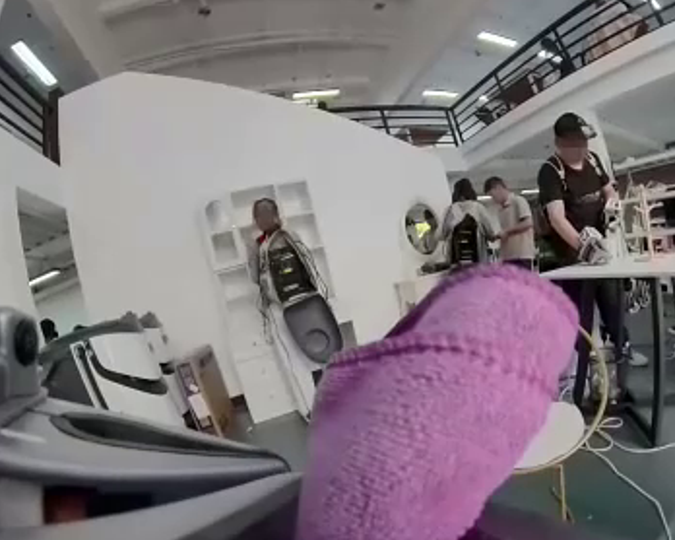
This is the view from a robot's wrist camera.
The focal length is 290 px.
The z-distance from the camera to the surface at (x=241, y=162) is 261.9 cm.
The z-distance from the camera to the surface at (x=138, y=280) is 231.0 cm.
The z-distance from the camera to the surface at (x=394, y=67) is 664.1 cm.
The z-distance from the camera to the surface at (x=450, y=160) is 511.1 cm.
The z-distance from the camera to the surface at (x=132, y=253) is 231.7 cm.
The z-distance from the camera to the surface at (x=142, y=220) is 235.9 cm.
